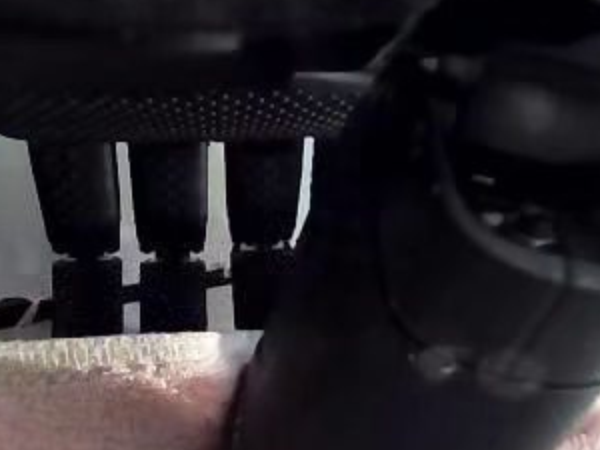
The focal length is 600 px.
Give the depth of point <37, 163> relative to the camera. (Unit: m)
0.099m
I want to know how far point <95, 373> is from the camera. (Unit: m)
0.079m
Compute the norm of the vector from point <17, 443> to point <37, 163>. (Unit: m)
0.047m
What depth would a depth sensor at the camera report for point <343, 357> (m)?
0.062m
